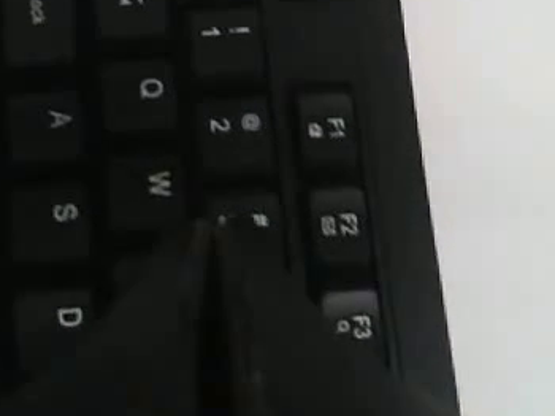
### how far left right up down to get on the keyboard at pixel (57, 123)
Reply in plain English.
That's 3.0 centimetres left and 1.4 centimetres up.

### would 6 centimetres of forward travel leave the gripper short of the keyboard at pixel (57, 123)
no

